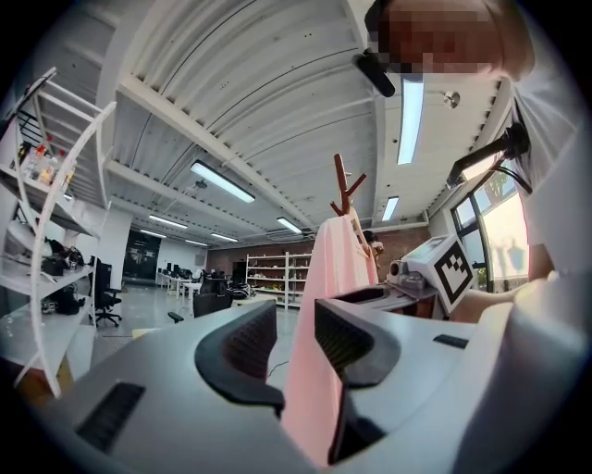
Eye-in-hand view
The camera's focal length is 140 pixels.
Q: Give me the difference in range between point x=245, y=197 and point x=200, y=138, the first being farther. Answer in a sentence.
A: Behind point x=200, y=138, at a greater camera distance, sits point x=245, y=197, by 1.02 m.
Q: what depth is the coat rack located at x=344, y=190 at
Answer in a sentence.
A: Relative to the camera, the coat rack located at x=344, y=190 sits at a depth of 0.47 m.
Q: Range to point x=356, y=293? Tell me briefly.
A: From the lens, point x=356, y=293 is about 0.19 m away.
